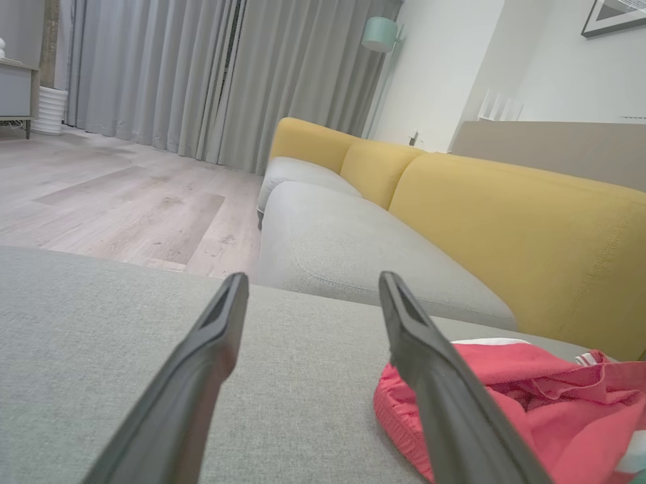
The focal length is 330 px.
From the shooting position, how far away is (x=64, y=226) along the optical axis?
1.199 m

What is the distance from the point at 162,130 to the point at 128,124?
324mm

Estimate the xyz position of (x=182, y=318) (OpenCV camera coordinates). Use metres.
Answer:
(-0.136, 0.074, 0.312)

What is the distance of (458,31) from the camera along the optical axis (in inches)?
82.59

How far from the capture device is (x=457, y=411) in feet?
0.211

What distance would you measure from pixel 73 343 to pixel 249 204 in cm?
209.7

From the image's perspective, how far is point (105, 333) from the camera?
26.3cm

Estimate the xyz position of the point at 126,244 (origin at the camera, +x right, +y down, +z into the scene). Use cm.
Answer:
(-74.7, 0.8, 121.6)

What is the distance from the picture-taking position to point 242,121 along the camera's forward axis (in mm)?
3399

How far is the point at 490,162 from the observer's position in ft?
3.909

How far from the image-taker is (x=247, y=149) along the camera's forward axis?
11.458 ft

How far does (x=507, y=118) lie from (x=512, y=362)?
6.350ft

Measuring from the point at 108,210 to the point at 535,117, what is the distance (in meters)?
2.125

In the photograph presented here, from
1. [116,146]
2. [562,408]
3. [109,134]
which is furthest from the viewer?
[109,134]

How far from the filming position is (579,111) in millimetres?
1470

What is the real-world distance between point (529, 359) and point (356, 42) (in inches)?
146.50

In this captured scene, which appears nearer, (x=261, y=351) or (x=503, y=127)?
(x=261, y=351)

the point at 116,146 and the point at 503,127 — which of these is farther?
the point at 116,146

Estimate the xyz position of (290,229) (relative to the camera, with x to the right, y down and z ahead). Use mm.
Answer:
(-87, -33, 872)

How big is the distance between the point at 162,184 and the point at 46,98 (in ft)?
4.243

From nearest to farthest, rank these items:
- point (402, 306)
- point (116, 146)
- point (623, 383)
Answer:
point (402, 306)
point (623, 383)
point (116, 146)

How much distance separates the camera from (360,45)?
3.373 m

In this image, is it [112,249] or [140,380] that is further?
[112,249]
